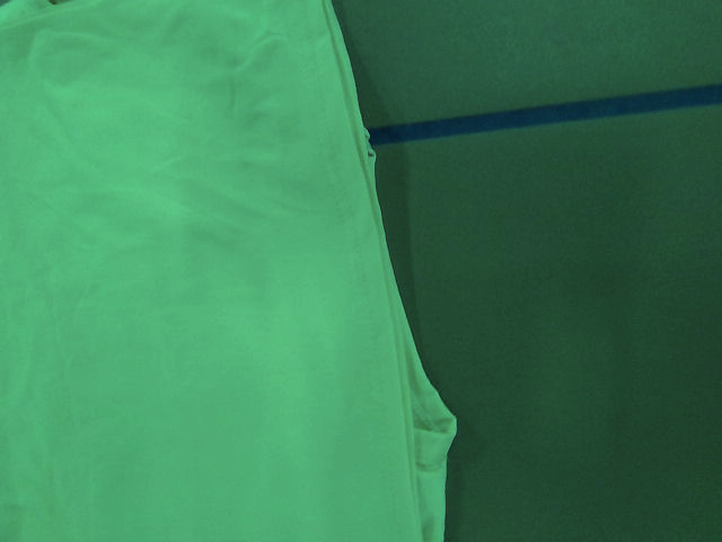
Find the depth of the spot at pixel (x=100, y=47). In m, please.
About 0.309 m.

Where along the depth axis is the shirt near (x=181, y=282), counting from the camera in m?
The shirt near (x=181, y=282) sits about 0.313 m away.

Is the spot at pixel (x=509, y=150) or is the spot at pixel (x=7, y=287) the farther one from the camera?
I think the spot at pixel (x=7, y=287).

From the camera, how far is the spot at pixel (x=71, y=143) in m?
The depth is 0.320 m.

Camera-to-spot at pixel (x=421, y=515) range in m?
Around 0.281 m.

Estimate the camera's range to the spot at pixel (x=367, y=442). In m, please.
That's 0.289 m.

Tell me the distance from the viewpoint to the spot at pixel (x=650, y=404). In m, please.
Somewhere near 0.265 m.

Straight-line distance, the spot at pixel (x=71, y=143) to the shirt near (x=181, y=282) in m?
Just about 0.110 m.

